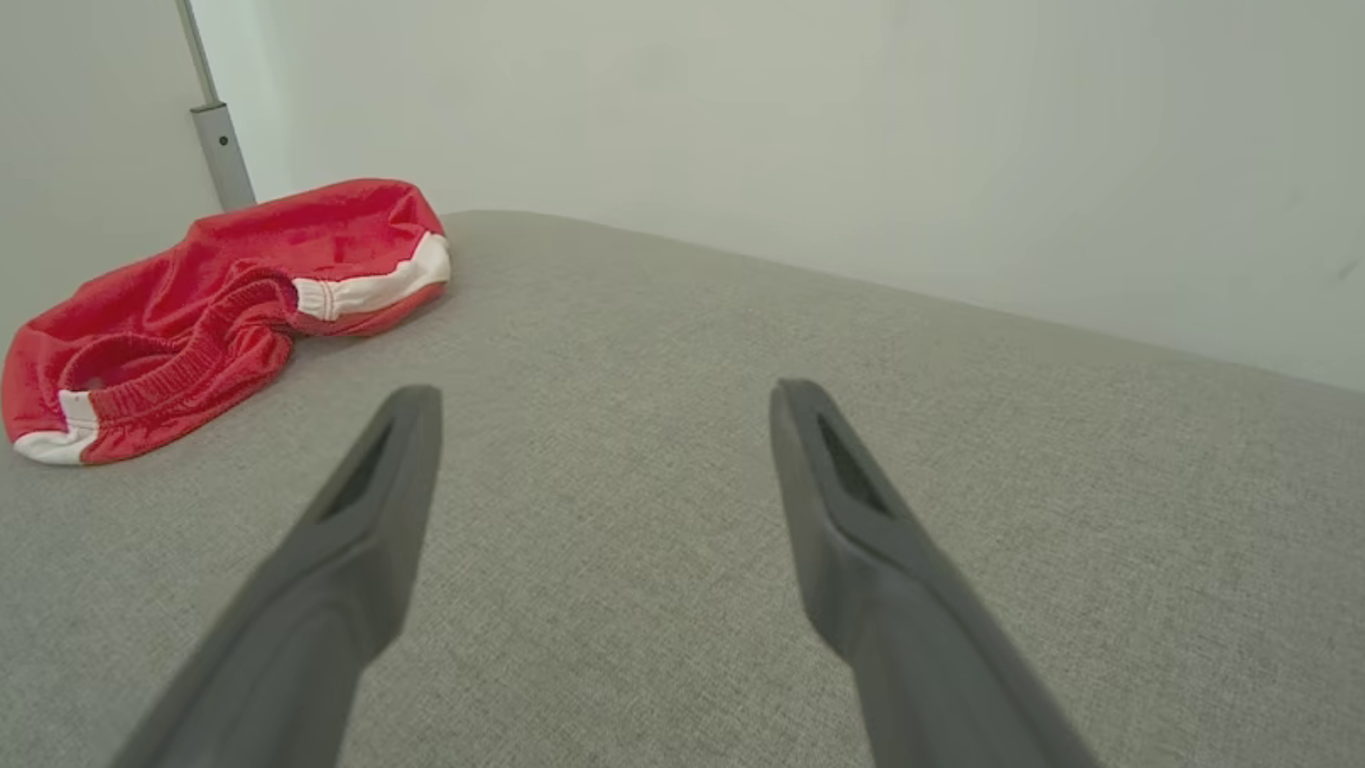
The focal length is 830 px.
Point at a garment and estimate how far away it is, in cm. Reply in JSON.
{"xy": [212, 313], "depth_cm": 42.6}
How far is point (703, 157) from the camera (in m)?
0.695
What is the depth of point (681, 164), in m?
0.712
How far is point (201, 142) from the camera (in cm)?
108.1
